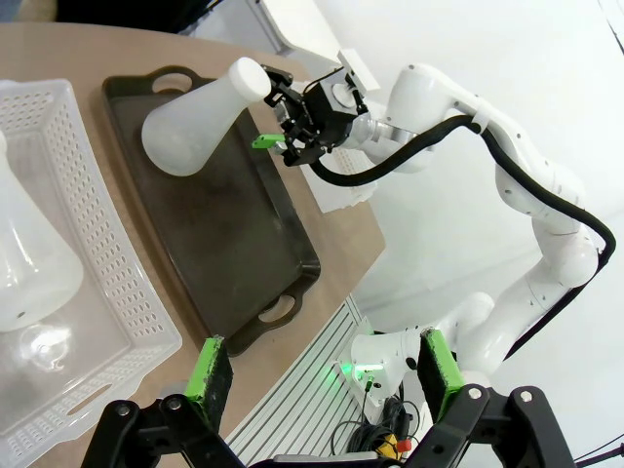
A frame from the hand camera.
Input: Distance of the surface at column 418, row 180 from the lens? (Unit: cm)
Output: 157.6 cm
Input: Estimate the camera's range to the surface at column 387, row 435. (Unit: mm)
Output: 892 mm
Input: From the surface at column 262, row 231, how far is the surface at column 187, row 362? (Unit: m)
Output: 0.254 m
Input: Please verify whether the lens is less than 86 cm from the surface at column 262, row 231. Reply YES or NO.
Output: YES
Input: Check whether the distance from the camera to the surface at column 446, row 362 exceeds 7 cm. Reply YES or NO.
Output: YES
